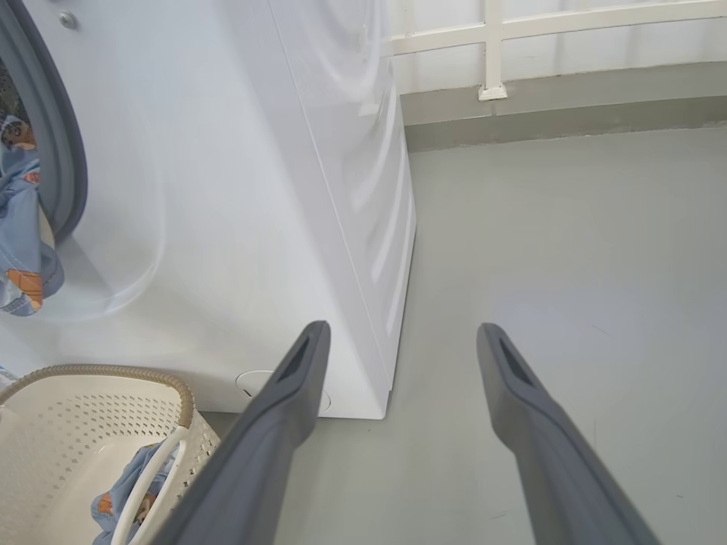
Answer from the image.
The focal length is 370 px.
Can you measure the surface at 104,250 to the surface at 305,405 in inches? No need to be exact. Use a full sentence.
distance from the surface at 104,250 to the surface at 305,405 is roughly 13 inches
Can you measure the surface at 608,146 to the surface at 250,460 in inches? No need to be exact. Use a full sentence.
distance from the surface at 608,146 to the surface at 250,460 is roughly 38 inches
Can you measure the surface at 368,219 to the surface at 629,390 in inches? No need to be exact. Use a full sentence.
distance from the surface at 368,219 to the surface at 629,390 is roughly 14 inches
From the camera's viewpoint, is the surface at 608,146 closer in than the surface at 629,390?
No.
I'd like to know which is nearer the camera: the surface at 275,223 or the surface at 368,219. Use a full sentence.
In the comparison between the surface at 275,223 and the surface at 368,219, the closer to the camera is the surface at 275,223.
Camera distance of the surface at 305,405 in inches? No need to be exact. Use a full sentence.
Measured from the camera, the surface at 305,405 is 3 inches away.
